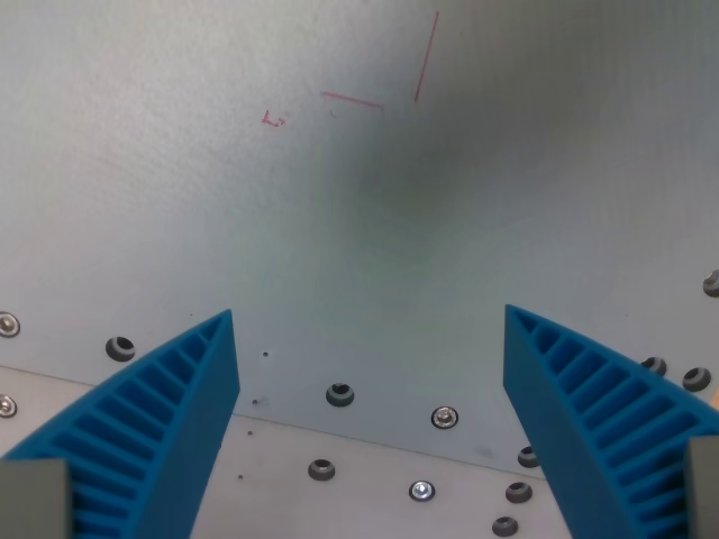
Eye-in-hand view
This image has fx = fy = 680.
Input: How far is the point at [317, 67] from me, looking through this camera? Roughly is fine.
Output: 0.39 metres
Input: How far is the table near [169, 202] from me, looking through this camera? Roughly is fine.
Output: 0.43 metres
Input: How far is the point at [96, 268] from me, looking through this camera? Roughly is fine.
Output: 0.45 metres
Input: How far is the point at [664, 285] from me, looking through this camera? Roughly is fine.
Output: 0.44 metres
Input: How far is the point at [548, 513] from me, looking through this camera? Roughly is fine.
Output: 0.54 metres
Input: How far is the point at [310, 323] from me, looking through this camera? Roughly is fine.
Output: 0.46 metres
